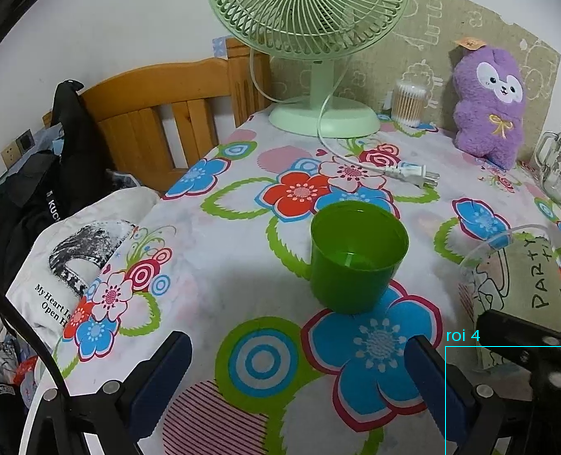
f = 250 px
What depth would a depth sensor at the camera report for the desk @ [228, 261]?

Approx. 176mm.

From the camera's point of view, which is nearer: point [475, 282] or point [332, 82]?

Point [475, 282].

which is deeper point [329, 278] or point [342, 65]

Point [342, 65].

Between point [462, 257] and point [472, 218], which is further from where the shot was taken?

Point [472, 218].

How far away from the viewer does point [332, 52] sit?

Approx. 239mm.

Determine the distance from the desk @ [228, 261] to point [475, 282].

Approx. 161mm.

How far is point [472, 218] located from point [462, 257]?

Approx. 65mm.

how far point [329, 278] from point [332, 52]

Approx. 260mm.

